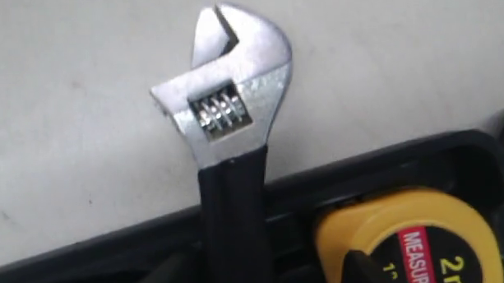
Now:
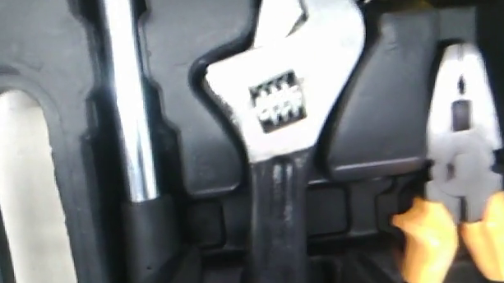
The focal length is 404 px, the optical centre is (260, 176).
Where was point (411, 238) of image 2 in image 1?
out of view
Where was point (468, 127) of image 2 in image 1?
out of view
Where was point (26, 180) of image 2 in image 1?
out of view
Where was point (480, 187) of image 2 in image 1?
out of view
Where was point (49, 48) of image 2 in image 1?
out of view
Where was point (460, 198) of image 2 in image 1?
out of view
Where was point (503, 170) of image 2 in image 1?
out of view
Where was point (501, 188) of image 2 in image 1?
out of view
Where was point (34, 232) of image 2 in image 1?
out of view
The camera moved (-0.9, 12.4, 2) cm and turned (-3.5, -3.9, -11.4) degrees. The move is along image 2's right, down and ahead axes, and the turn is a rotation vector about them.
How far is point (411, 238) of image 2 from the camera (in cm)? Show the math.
Same point in image 1: out of view, so can't triangulate
Depth by eye ≈ 15.3 cm
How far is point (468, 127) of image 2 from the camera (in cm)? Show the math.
Same point in image 1: out of view, so can't triangulate
Depth by eye ≈ 14.3 cm
